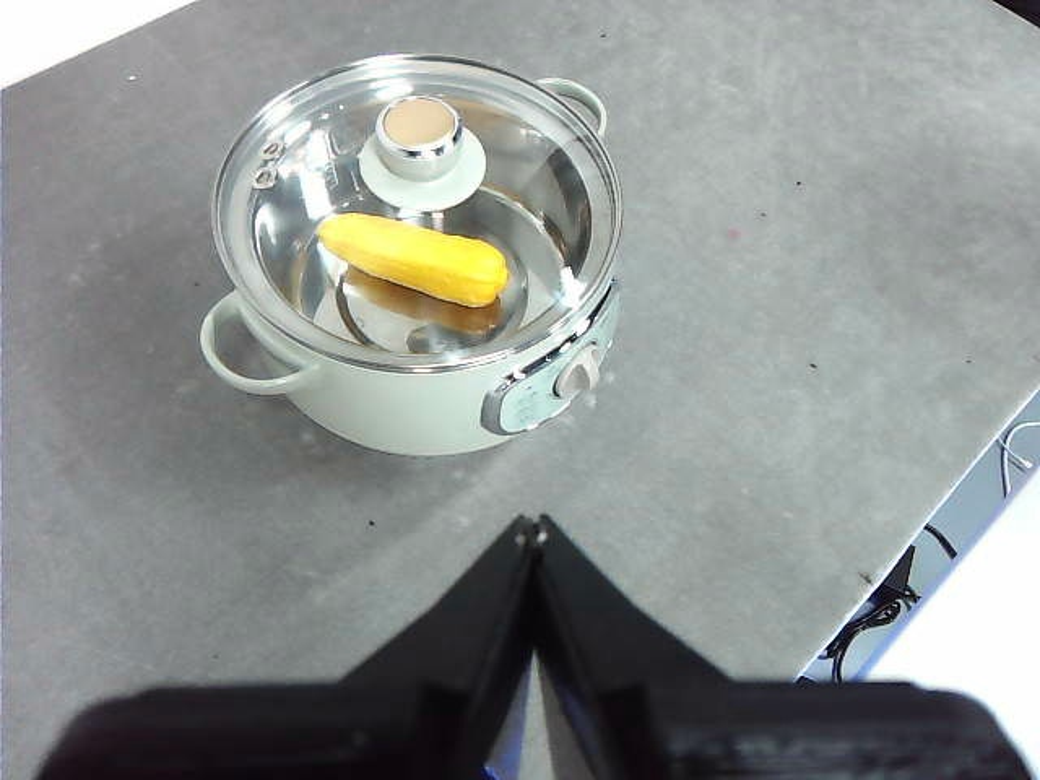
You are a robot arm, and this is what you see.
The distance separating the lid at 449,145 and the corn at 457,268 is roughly 8.1 cm.
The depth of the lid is 39.4 cm.
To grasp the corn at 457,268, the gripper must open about 3.8 cm.
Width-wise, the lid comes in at 24.1 cm.
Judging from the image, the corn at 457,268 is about 12.9 cm long.
